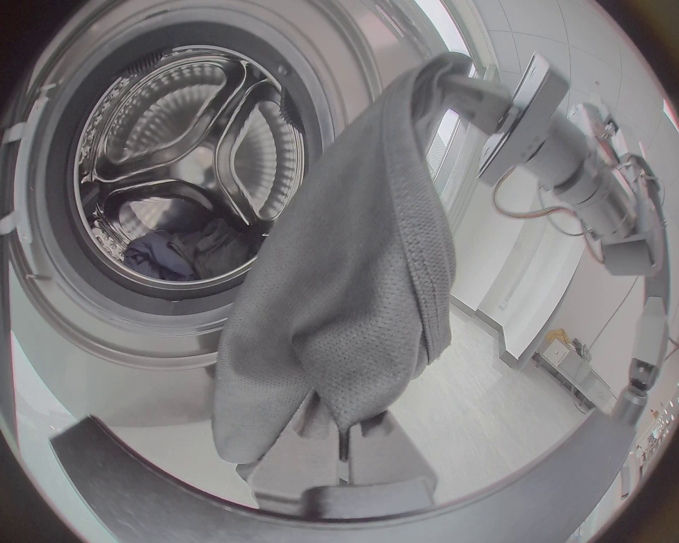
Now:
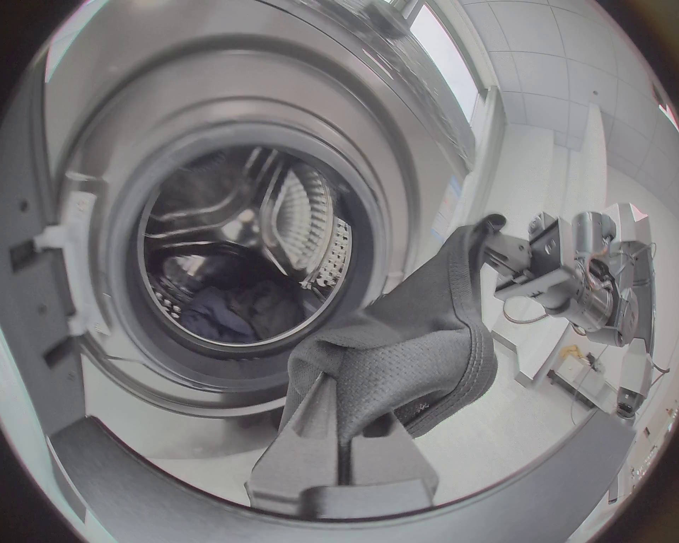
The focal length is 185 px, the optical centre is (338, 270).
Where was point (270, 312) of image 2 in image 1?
[217, 253]
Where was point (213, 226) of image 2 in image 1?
[167, 164]
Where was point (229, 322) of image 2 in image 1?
[167, 261]
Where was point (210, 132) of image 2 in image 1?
moved
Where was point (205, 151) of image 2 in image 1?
moved
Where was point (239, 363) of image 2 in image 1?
[168, 303]
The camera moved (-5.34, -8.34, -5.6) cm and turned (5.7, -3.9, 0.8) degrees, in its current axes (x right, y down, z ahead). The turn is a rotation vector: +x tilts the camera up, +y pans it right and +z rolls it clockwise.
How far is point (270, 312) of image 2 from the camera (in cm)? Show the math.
Same point in image 1: (217, 253)
Lens distortion: too large to triangulate
Depth: about 36.2 cm
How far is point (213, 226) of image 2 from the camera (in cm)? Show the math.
Same point in image 1: (167, 164)
Lens distortion: too large to triangulate
Depth: about 35.3 cm
